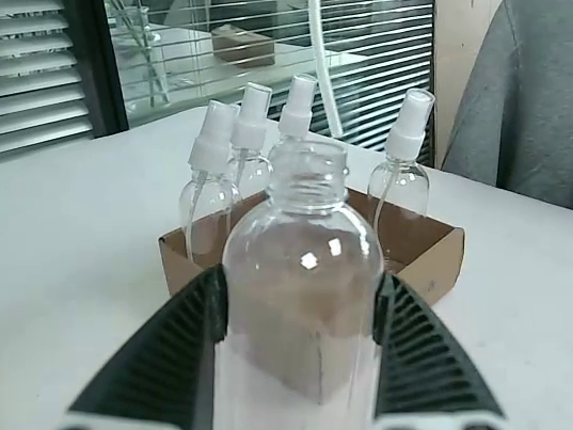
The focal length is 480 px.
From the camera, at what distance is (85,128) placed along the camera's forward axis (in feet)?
2.302

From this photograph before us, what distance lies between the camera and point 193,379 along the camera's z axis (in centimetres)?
9.3

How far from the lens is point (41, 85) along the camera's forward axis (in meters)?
0.647

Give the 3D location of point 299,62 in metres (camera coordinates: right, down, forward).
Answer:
(0.026, -0.303, 0.957)

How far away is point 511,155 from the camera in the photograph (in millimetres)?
520

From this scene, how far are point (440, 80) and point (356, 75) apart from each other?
0.595ft

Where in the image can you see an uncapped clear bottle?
[299, 231]

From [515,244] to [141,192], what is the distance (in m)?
0.366

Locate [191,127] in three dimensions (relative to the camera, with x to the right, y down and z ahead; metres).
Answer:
(-0.134, -0.124, 0.690)

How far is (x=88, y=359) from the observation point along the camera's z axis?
309 millimetres

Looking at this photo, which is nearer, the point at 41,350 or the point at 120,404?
the point at 120,404

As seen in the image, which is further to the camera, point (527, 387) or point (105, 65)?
point (105, 65)

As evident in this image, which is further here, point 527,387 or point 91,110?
point 91,110

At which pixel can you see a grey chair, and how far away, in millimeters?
[555,86], 452 millimeters

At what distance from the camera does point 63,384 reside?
293 millimetres

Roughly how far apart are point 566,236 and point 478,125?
0.168 meters

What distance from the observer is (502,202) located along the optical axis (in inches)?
18.32

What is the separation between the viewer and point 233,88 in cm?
87.4

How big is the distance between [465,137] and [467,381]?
49.4 cm
